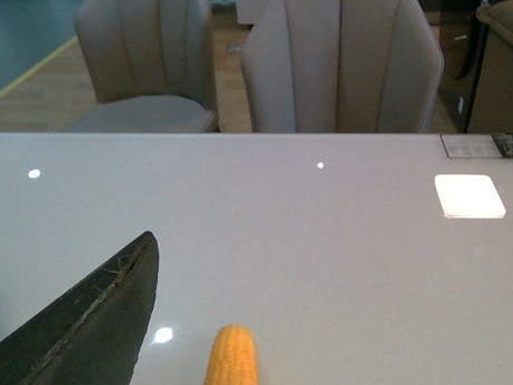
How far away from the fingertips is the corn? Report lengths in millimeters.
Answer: about 320 mm
